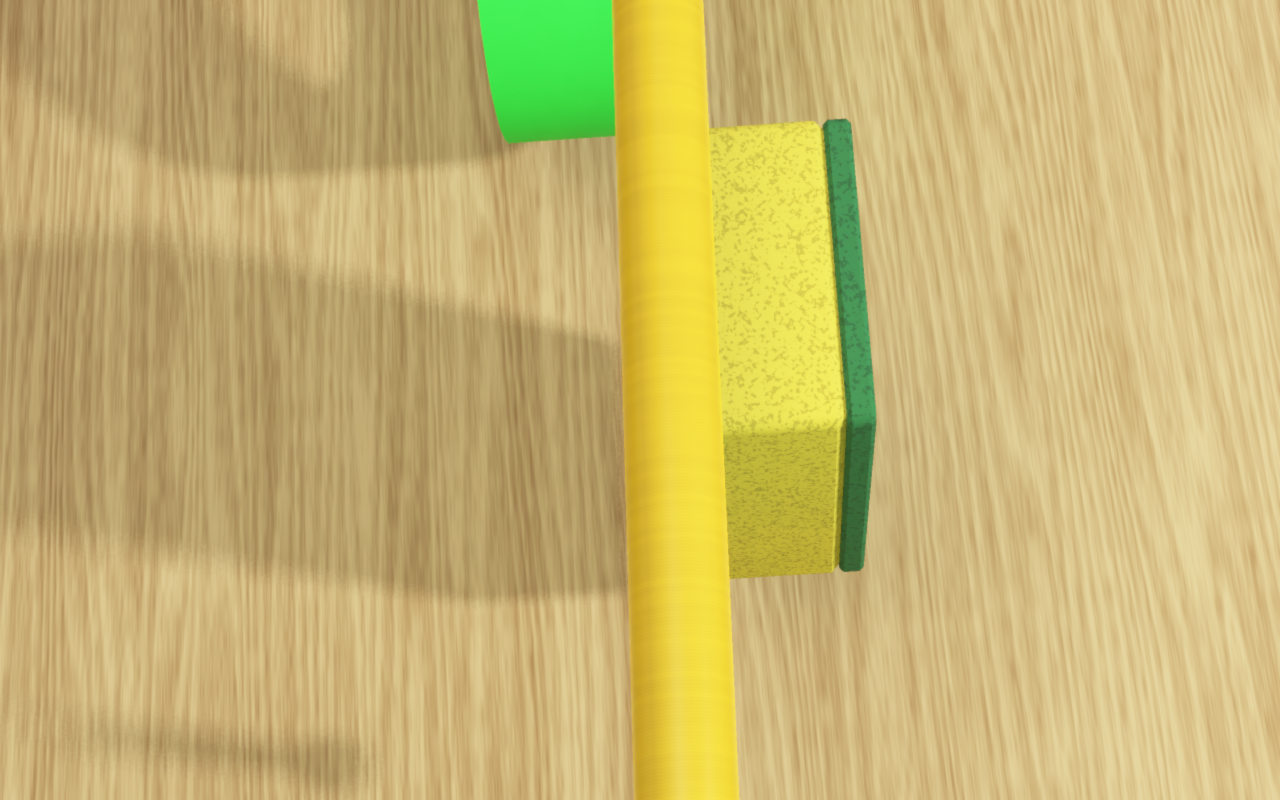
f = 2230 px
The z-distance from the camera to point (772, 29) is 68cm.
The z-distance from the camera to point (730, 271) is 47cm.
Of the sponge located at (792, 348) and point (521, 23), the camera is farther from point (521, 23).
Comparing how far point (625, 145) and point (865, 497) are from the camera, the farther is point (865, 497).
